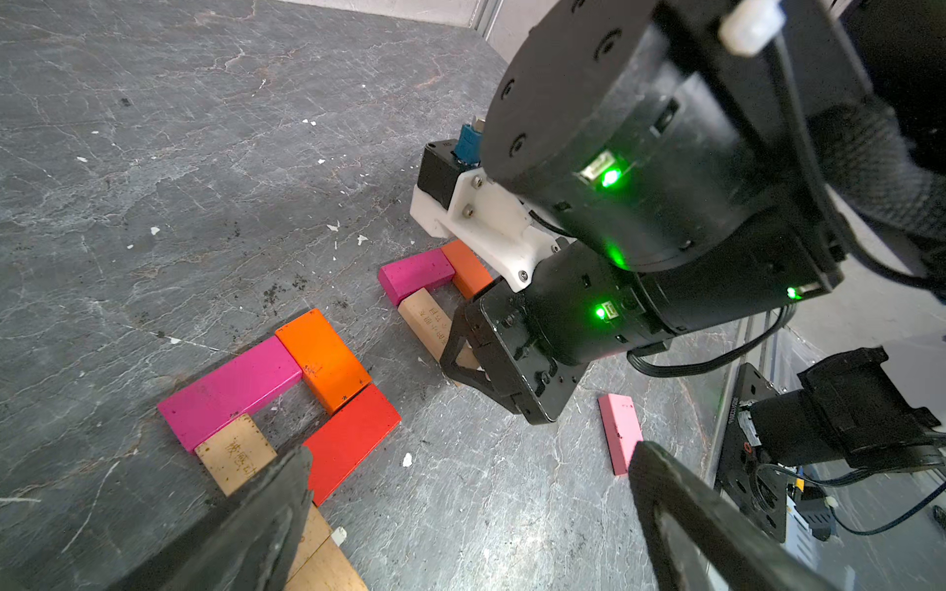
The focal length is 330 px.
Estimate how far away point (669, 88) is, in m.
0.067
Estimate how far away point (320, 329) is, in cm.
21.2
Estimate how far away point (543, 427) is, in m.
0.262
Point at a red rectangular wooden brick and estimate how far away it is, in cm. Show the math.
Location: (353, 440)
Edges: (324, 424), (362, 461)
Apparent span = sqrt((362 - 324)**2 + (461 - 424)**2) = 53 px
True span ~ 2.9 cm
Depth = focal length * true span / apparent span = 330 * 2.9 / 53 = 18.1 cm
